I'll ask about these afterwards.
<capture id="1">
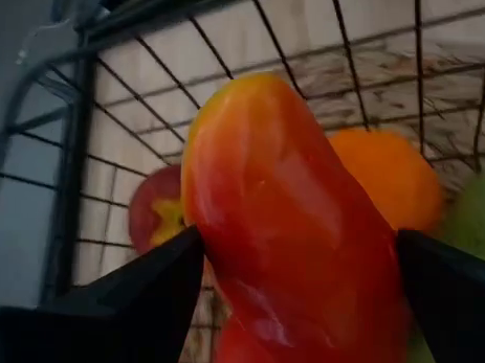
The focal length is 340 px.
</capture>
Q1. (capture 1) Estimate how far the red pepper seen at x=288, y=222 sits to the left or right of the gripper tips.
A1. Left 0.6 centimetres

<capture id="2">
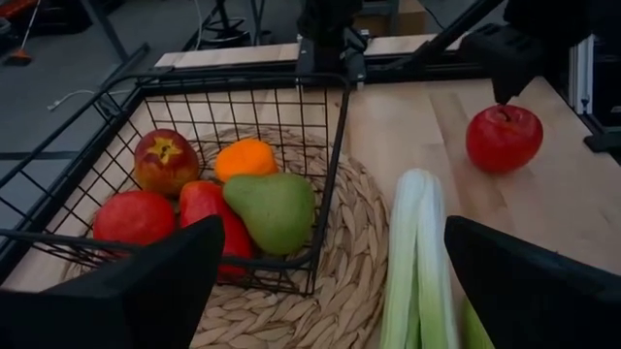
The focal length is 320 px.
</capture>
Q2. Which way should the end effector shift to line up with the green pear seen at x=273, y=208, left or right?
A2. Left

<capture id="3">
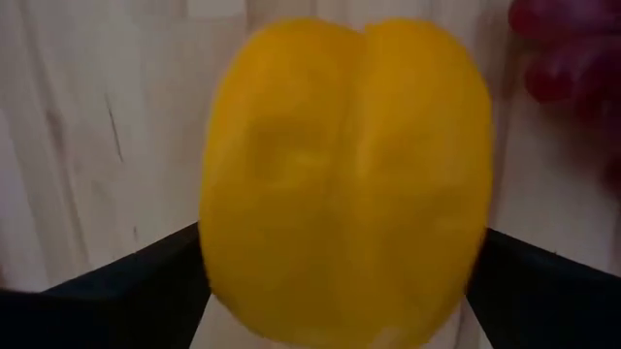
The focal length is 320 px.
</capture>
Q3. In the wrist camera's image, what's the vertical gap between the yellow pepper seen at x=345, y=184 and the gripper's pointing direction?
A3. Up 3.1 centimetres

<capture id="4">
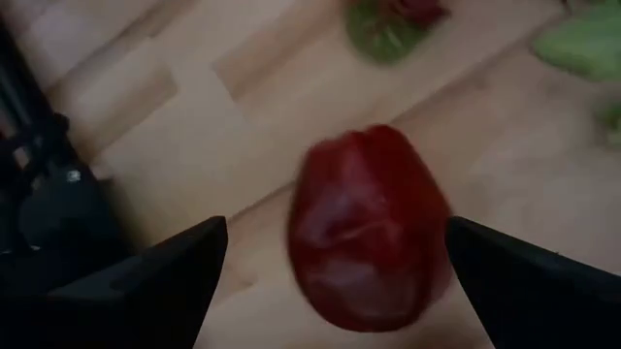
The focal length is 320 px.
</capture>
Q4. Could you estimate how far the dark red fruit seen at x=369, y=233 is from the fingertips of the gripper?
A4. 1.1 centimetres

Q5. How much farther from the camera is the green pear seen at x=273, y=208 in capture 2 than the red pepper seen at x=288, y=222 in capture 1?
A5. 19.4 centimetres

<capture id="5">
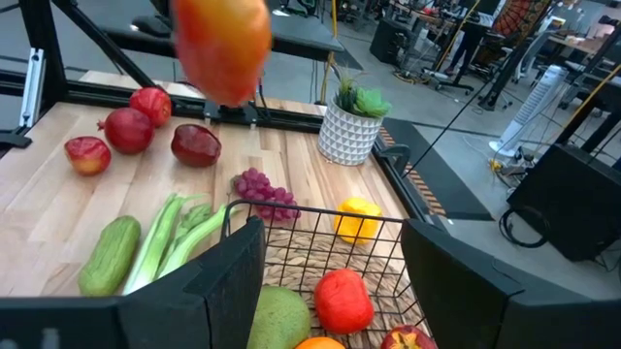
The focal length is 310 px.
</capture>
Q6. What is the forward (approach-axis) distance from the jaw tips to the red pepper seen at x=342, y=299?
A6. 19.5 centimetres

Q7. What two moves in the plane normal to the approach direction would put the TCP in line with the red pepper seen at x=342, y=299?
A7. Right 2.9 centimetres, down 20.7 centimetres

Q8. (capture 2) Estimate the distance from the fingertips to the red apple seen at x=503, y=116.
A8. 34.0 centimetres

